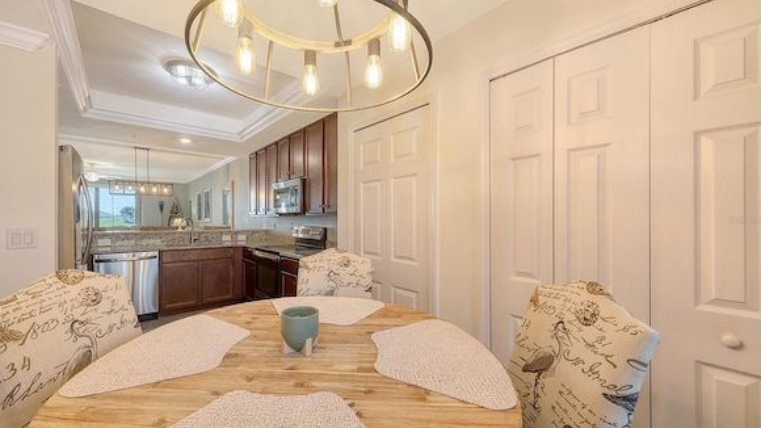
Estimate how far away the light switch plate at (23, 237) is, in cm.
170.7
